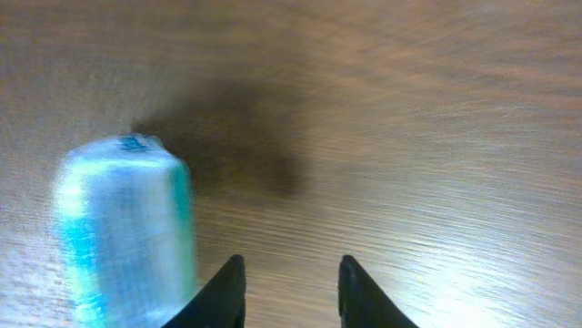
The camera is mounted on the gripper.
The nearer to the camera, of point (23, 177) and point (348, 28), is point (348, 28).
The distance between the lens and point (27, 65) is 12 cm.
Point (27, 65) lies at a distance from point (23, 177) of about 5 cm.
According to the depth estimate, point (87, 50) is 11 cm from the camera.
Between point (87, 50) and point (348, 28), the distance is 10 cm.
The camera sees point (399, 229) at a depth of 12 cm.
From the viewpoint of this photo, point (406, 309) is 12 cm away.
